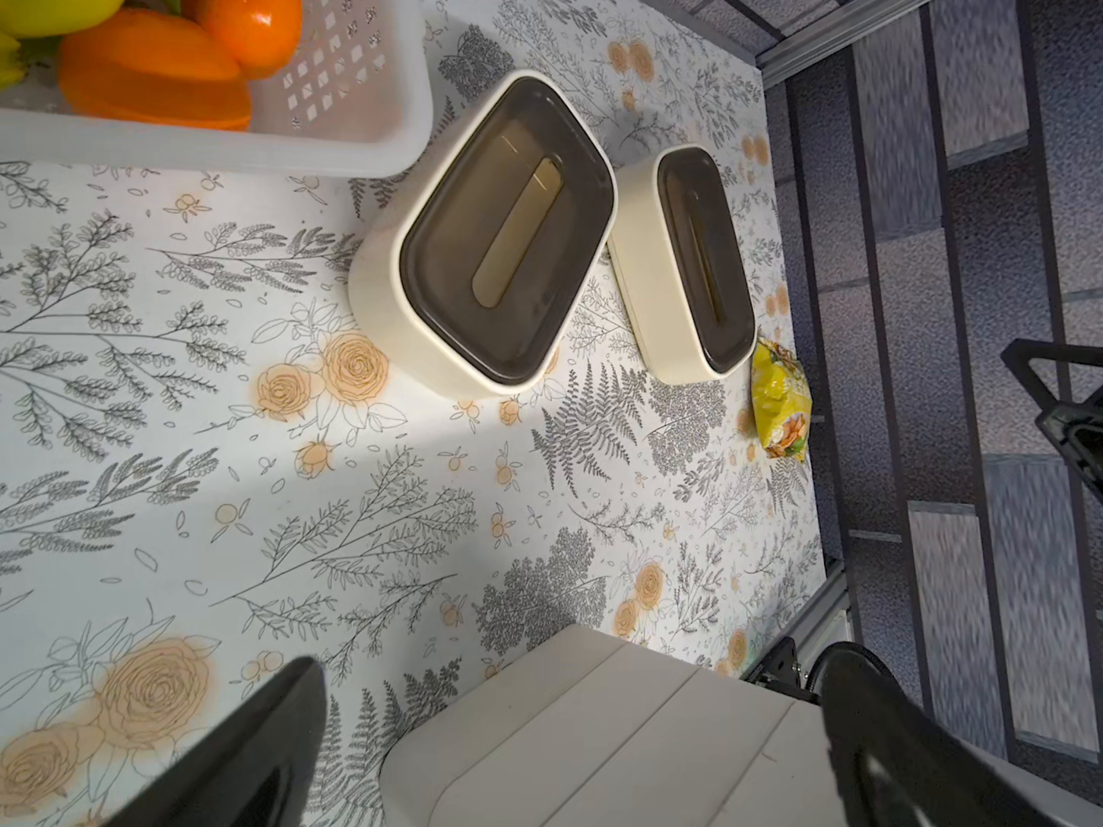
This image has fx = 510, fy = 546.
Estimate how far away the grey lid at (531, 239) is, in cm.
33.0
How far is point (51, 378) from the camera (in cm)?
21.9
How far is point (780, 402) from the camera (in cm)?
60.9
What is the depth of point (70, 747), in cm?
21.5
